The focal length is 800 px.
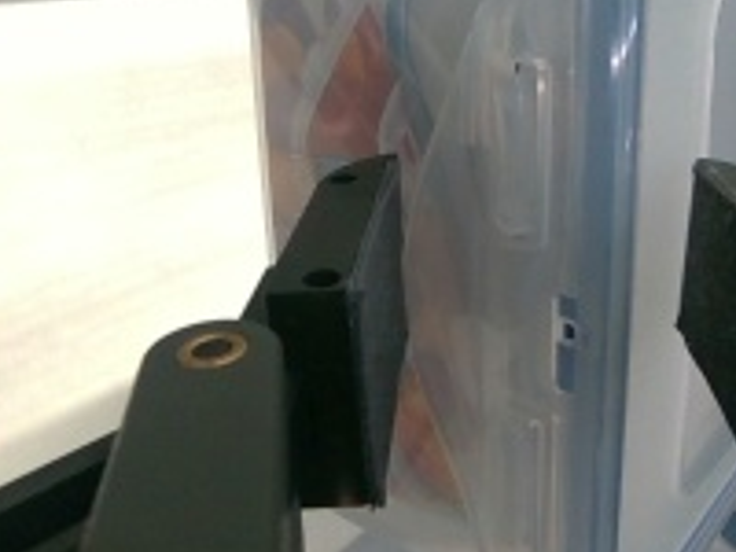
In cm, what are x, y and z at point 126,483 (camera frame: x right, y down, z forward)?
(-1.8, 1.6, 6.4)

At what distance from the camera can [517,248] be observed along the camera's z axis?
119mm

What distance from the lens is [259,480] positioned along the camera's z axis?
0.063 m

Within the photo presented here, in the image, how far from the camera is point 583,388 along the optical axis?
11.8 centimetres

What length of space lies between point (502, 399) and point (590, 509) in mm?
23

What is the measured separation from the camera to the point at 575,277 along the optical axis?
110 mm

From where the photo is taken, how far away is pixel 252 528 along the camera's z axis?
59 millimetres

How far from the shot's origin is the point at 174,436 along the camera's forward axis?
6.9 centimetres

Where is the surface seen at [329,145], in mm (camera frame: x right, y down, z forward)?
(-7, -27, 164)

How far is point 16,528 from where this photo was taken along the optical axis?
7.4cm

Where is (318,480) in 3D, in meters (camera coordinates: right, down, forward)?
(-0.005, 0.022, 0.089)

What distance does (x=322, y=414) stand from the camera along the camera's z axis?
0.086 m

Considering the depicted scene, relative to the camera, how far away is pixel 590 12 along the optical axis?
0.316 ft
